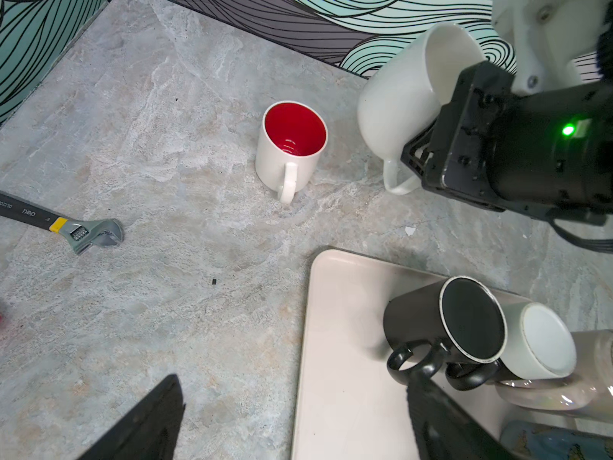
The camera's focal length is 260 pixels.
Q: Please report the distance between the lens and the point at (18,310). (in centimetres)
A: 22.9
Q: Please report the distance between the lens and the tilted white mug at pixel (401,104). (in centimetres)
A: 21.5
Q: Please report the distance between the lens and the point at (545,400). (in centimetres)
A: 27.0
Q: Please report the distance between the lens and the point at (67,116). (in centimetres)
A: 32.1
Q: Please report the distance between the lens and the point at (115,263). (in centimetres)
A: 27.1
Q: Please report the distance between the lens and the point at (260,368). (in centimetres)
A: 27.3
